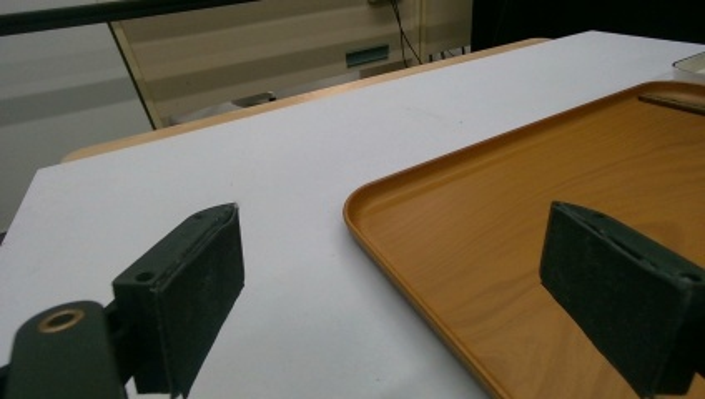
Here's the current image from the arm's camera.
(1) Depth ordering question: the spot at (187, 271) in front of the spot at (251, 286) relative to the camera?
Solution: Yes.
(2) Depth ordering question: the spot at (50, 320) in front of the spot at (253, 333) relative to the camera?
Solution: Yes.
(3) Depth ordering question: the spot at (138, 270) in front of the spot at (463, 325) relative to the camera?
Solution: Yes.
(4) Camera distance of the spot at (426, 265)?
Solution: 7.6 inches.
(5) How far does the spot at (138, 270) sit from the spot at (50, 320)?
Solution: 0.6 inches.
